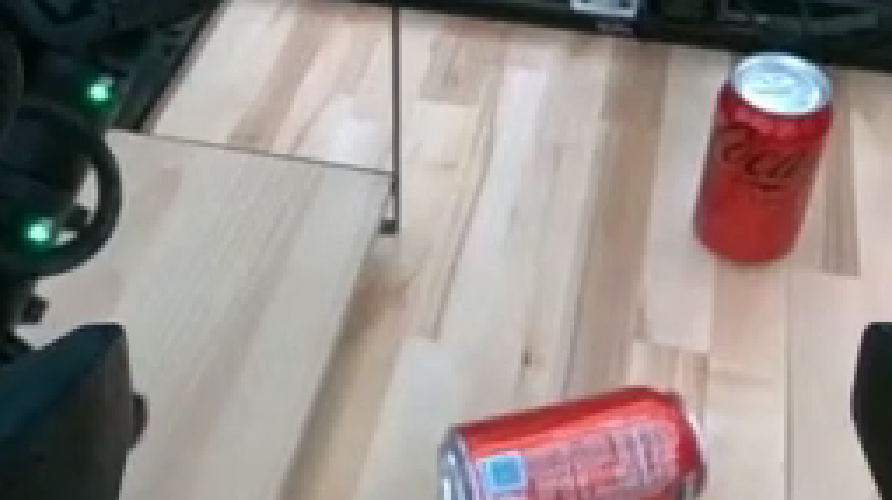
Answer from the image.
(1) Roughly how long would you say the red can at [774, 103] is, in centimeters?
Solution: It measures roughly 12.6 cm.
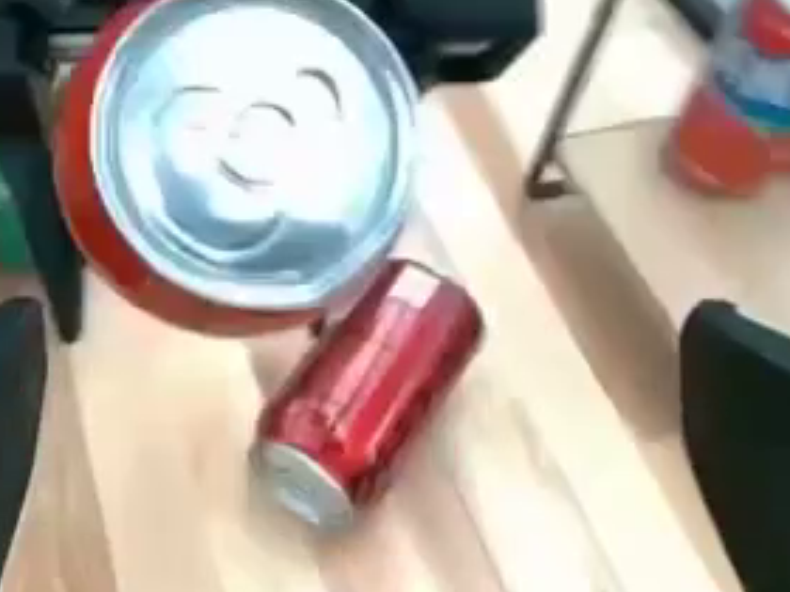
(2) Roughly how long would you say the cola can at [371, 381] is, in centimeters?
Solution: It measures roughly 12.7 cm.
